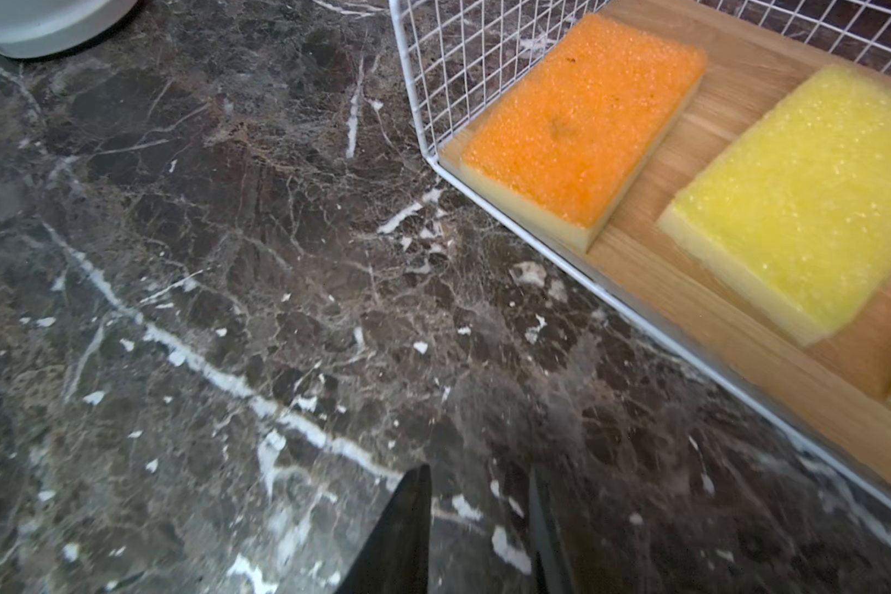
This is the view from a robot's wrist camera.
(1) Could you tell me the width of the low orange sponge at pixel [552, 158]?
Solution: 2.8 inches
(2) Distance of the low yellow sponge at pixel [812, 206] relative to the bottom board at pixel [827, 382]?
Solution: 2.4 inches
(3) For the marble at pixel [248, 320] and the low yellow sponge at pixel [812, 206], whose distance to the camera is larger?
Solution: the marble
